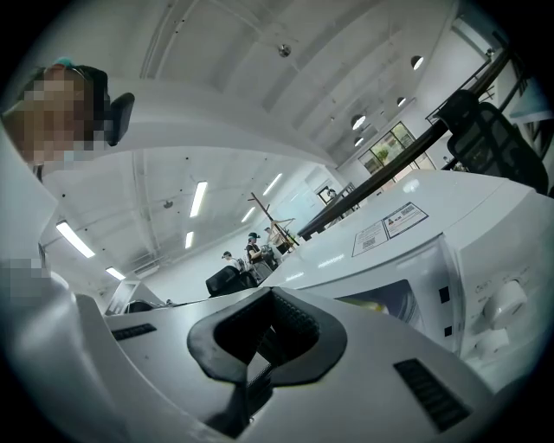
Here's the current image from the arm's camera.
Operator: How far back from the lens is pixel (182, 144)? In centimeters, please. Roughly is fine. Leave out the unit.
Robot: 88
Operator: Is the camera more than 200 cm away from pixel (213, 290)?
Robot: Nope
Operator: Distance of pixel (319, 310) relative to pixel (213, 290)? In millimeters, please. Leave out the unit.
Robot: 1239
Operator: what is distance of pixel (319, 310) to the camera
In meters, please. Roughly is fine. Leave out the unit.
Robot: 0.07
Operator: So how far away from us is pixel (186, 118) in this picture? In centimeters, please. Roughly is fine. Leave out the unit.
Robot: 81
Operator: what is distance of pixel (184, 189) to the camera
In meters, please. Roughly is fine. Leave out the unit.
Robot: 3.02
